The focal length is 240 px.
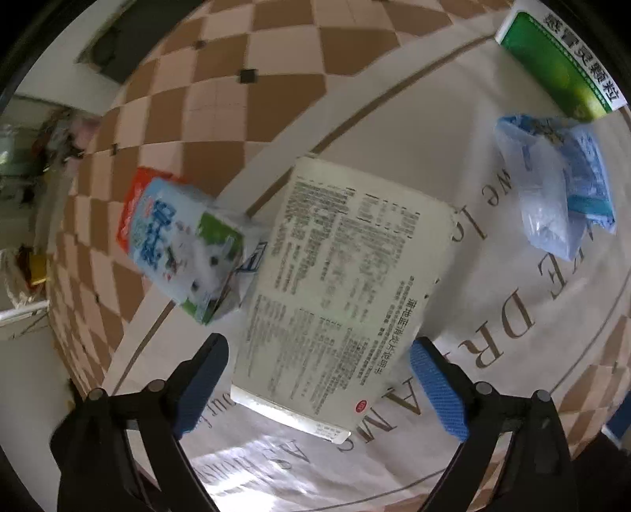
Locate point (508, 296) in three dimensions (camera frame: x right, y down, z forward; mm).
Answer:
(90, 13, 86)

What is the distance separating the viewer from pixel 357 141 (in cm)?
9.5

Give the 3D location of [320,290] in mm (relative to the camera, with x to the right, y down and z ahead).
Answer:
(1, 8, 90)

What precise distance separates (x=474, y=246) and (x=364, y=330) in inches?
2.41

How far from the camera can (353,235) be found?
0.281 feet

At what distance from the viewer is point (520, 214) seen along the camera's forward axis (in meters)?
0.08

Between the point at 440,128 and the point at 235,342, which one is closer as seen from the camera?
the point at 440,128

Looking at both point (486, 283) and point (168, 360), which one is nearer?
point (486, 283)

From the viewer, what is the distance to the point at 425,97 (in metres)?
0.09

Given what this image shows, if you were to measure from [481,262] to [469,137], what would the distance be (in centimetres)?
5.9

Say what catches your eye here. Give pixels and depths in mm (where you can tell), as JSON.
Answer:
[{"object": "flat white box", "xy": [339, 284], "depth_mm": 88}, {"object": "crumpled blue plastic bag", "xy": [552, 185]}, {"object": "small milk carton", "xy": [180, 244]}, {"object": "green-and-white box", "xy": [560, 67]}]

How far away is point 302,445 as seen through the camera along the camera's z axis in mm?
113

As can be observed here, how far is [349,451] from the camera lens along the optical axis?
10.7cm

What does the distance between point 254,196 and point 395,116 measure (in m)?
0.08

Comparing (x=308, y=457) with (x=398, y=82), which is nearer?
(x=398, y=82)

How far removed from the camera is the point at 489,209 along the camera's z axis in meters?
0.09

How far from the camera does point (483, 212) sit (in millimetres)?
86
